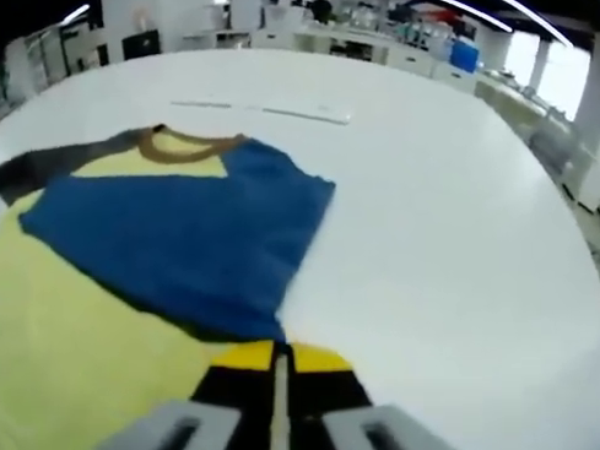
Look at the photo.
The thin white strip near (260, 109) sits 34 cm from the camera.
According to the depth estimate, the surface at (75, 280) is 13 cm from the camera.
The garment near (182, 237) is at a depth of 16 cm.
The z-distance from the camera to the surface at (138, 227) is 17 cm.
